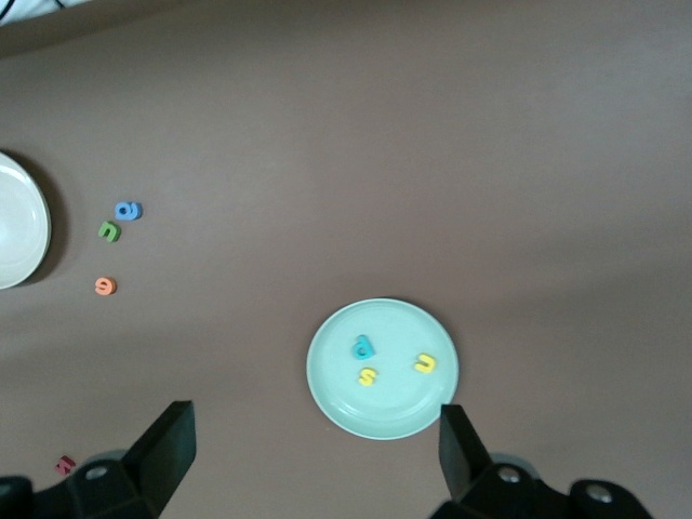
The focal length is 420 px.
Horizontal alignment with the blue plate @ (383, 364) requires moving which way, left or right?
Right.
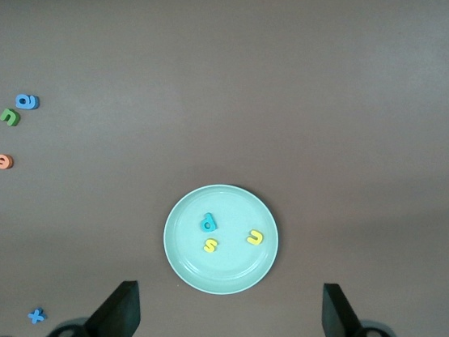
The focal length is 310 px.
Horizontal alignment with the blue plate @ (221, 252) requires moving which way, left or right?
Left.
